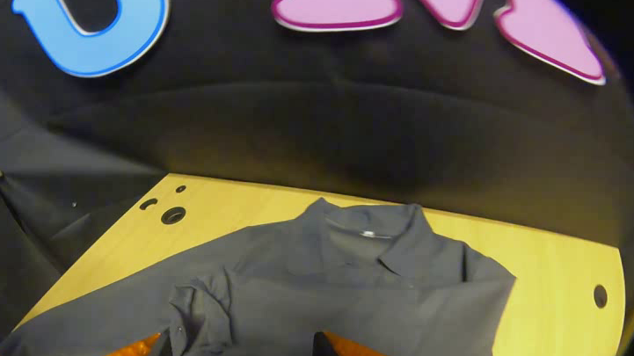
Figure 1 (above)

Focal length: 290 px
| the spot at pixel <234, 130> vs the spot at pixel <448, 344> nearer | the spot at pixel <448, 344> |
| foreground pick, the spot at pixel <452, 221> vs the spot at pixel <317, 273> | the spot at pixel <317, 273> |
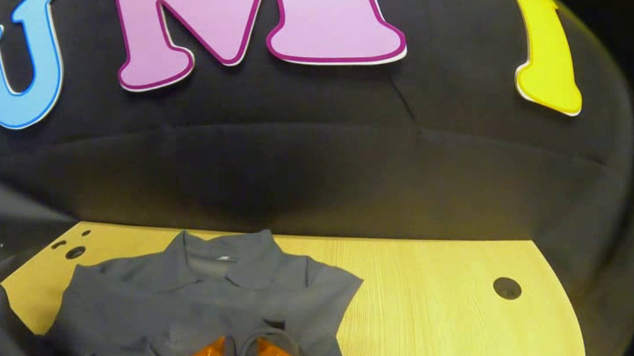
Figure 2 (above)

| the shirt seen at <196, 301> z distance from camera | 31.4 centimeters |
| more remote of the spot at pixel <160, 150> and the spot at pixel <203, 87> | the spot at pixel <160, 150> |
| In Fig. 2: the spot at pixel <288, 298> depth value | 32.7 centimeters |
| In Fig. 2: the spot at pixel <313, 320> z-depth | 29.0 centimeters |
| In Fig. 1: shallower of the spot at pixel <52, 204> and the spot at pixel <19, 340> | the spot at pixel <19, 340> |
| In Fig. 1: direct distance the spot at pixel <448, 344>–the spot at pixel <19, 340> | 64.8 centimeters |
